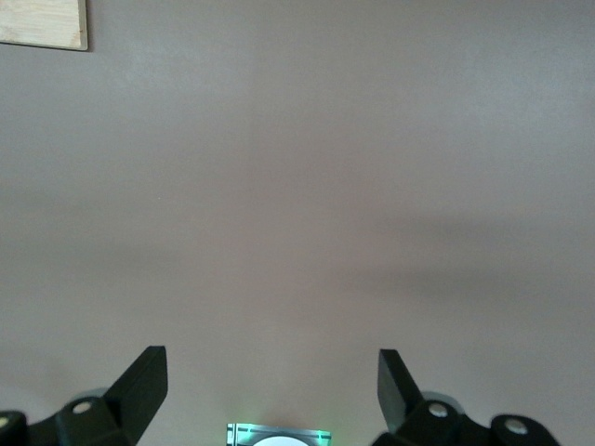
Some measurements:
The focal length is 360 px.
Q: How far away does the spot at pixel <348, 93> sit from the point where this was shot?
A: about 514 millimeters
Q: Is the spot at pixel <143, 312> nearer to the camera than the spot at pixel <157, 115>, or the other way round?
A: the spot at pixel <157, 115>
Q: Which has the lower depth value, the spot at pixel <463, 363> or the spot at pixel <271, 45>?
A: the spot at pixel <271, 45>
